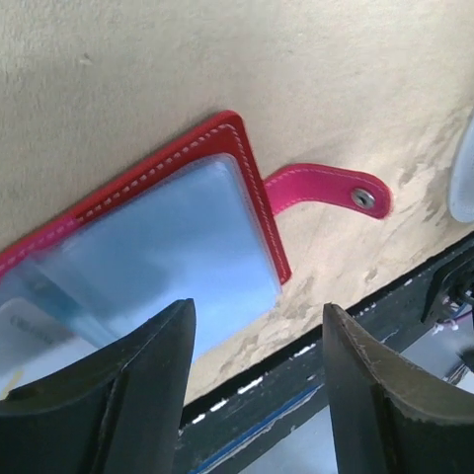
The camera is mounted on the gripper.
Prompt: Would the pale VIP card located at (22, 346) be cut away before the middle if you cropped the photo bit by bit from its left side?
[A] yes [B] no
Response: A

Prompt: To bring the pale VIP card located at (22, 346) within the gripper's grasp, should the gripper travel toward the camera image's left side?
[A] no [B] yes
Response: B

